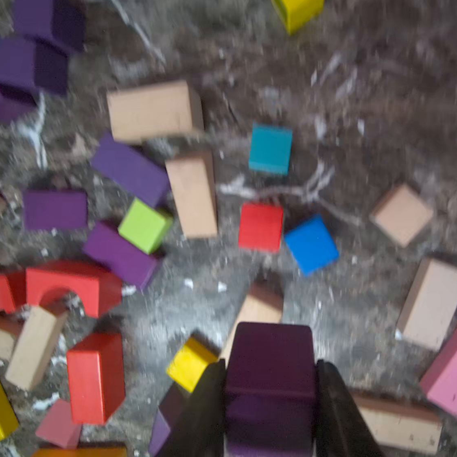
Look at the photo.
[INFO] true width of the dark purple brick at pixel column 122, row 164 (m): 0.029
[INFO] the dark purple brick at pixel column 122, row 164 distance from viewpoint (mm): 212
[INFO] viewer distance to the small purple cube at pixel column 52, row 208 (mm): 218
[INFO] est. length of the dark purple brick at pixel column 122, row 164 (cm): 6.3
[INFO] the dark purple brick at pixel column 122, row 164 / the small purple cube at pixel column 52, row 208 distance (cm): 6.7
